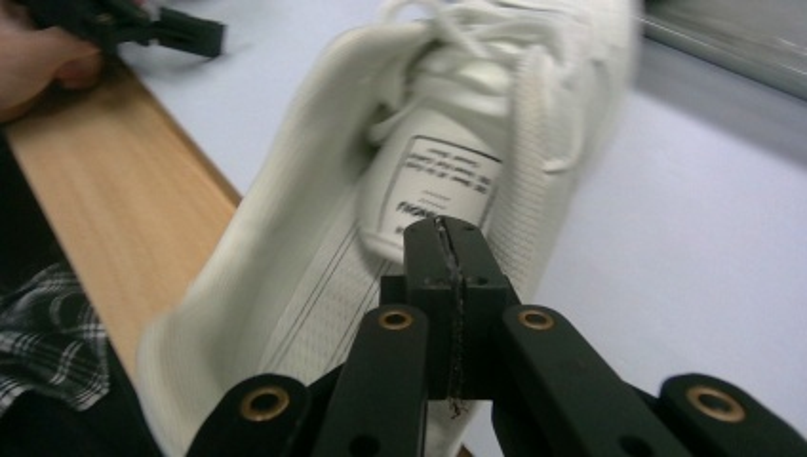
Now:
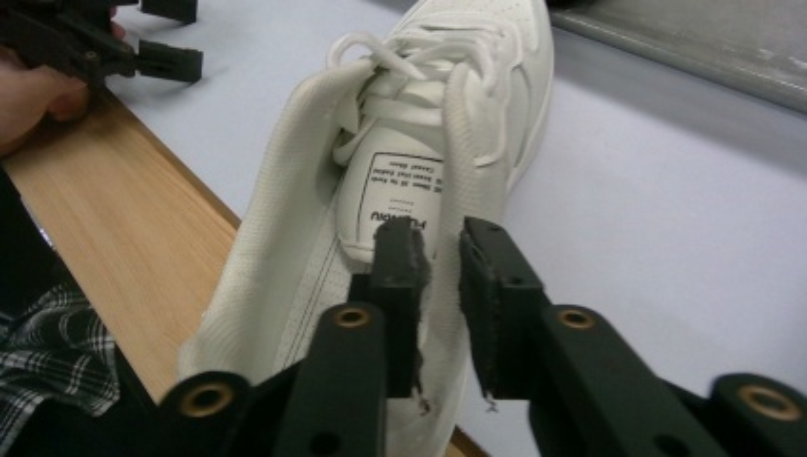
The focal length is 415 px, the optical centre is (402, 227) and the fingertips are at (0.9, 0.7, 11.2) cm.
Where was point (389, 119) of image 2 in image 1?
[437, 99]
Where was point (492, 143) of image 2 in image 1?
[564, 145]
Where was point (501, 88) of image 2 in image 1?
[580, 81]
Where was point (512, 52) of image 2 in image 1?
[593, 44]
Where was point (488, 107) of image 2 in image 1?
[564, 101]
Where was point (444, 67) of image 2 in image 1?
[510, 50]
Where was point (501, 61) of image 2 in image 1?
[581, 51]
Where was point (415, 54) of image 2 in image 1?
[480, 28]
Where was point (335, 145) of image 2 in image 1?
[371, 121]
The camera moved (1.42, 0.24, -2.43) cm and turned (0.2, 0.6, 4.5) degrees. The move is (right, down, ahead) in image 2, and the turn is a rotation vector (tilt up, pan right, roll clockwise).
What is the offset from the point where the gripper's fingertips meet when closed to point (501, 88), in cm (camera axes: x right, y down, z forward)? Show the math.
Match in image 1: (580, 81)
Lens distortion: small
Without the rotation = (580, 81) rotated by (-0.2, -0.6, -4.5) degrees = (563, 70)
Parallax in x = 563 − 501 = 62 px
Pixels from centre = 563 − 402 = 161 px
Depth = (focal length × move right − pixels from centre × move ahead) / parallax = (415 × 1.42 − 161 × (-2.43)) / 62 = (589.3 − (-391.23)) / 62 = 980.53 / 62 = 15.8 cm
Right of the camera = (x − centre x) × depth / focal length = (501 − 402) × 15.8 / 415 = 3.8 cm
Down from the camera = (y − centre y) × depth / focal length = (88 − 227) × 15.8 / 415 = -5.3 cm
Offset = (right, down, depth) − fingertips = (3.8, -5.3, 15.8) − (0.9, 0.7, 11.2) = (2.9, -6.0, 4.6) cm
Between the fingers? no
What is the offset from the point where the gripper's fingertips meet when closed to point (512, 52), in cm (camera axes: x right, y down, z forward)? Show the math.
Match in image 1: (593, 44)
Lens distortion: small
Without the rotation = (593, 44) rotated by (-0.2, -0.6, -4.5) degrees = (573, 32)
Parallax in x = 573 − 512 = 61 px
Pixels from centre = 573 − 402 = 171 px
Depth = (focal length × move right − pixels from centre × move ahead) / parallax = (415 × 1.42 − 171 × (-2.43)) / 61 = (589.3 − (-415.53)) / 61 = 1004.83 / 61 = 16.5 cm
Right of the camera = (x − centre x) × depth / focal length = (512 − 402) × 16.5 / 415 = 4.4 cm
Down from the camera = (y − centre y) × depth / focal length = (52 − 227) × 16.5 / 415 = -7.0 cm
Offset = (right, down, depth) − fingertips = (4.4, -7.0, 16.5) − (0.9, 0.7, 11.2) = (3.5, -7.7, 5.3) cm
Between the fingers? no
